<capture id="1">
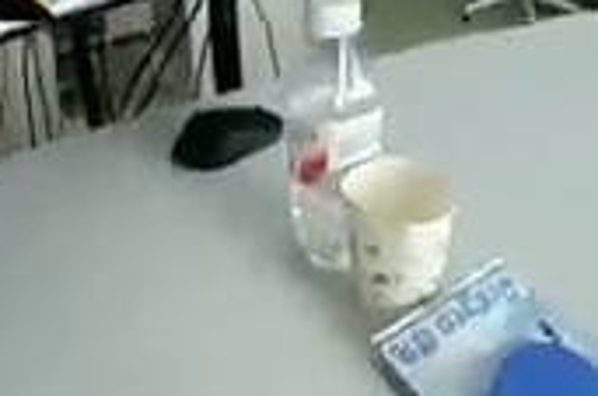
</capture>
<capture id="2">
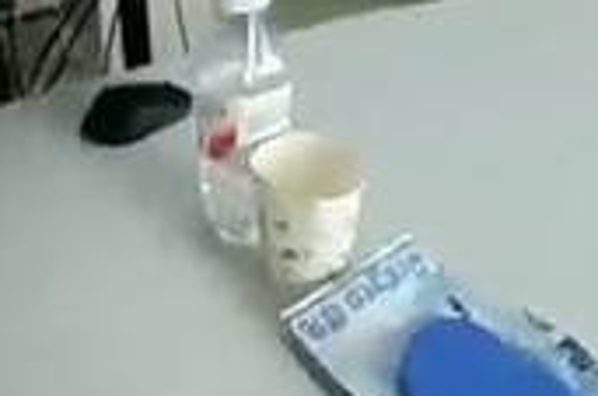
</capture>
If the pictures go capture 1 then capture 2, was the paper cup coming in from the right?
yes
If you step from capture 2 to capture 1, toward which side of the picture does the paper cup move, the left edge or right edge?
right edge
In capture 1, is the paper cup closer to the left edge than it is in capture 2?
no
